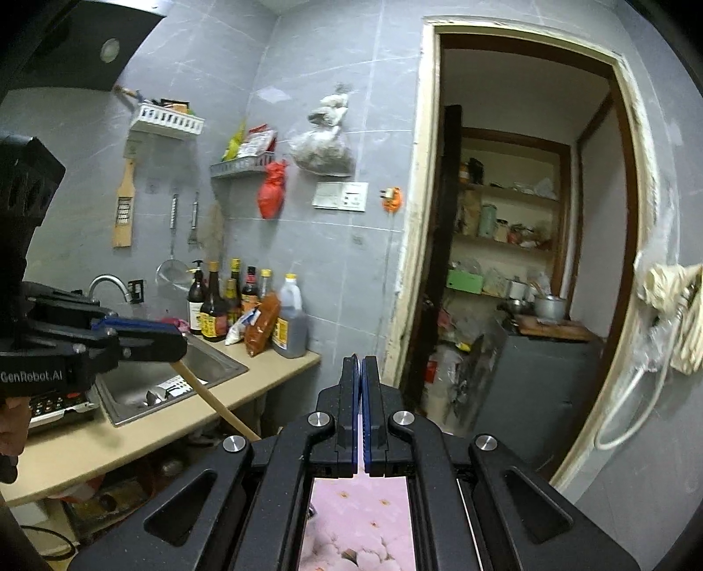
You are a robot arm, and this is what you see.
How far away does point (440, 355) sit from the point where this was shot? [centimetres] Return JSON.
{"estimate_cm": 167.5}
Point (221, 301) is how far from point (336, 215)? [centimetres] Return JSON.
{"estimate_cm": 47.5}
I wonder if point (171, 440) is further away from the camera than point (336, 215). Return JSON.
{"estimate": false}
I'm trying to tell which is farther from the camera, point (469, 342) or point (193, 143). Return JSON.
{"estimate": "point (469, 342)"}
In this picture, how far from the camera is point (221, 301)? [centimetres] Return JSON.
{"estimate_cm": 84.1}
